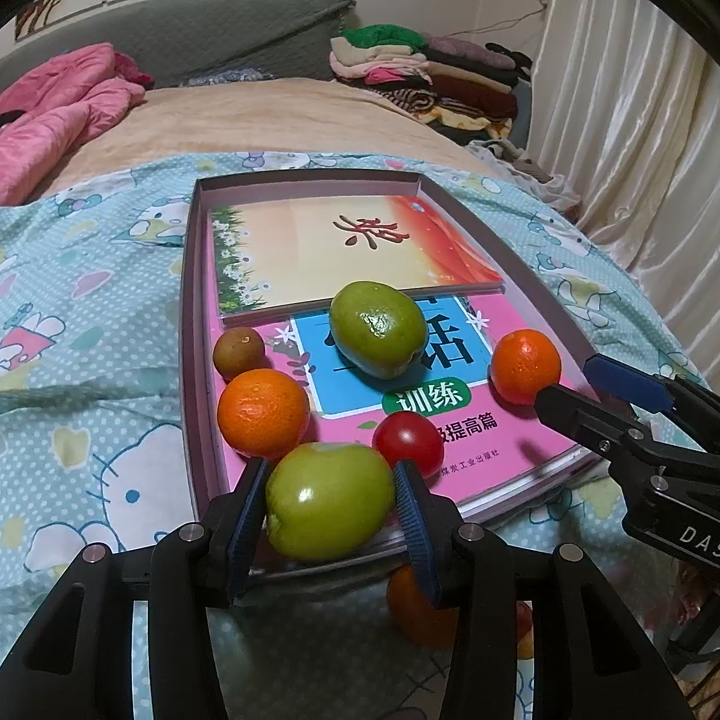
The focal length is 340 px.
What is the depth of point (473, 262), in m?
0.238
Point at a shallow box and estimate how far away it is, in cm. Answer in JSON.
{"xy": [188, 344], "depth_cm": 14.4}
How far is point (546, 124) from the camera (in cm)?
108.7
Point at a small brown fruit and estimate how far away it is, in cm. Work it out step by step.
Pixel: (238, 348)
Edges: (213, 362), (264, 343)
Apparent size = √((264 − 213)² + (362 − 343)²) = 54 px
Real size ≈ 2.5 cm
Distance from the camera = focal length × real size / apparent size = 340 × 2.5 / 54 = 15.7 cm
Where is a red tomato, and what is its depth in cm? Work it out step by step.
Pixel: (409, 443)
Edges: (374, 430), (444, 453)
Apparent size = √((444 − 374)² + (453 − 430)²) = 74 px
Real size ≈ 2.9 cm
Distance from the camera = focal length × real size / apparent size = 340 × 2.9 / 74 = 13.3 cm
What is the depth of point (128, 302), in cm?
17.7
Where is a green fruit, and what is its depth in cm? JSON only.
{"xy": [328, 509], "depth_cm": 9.2}
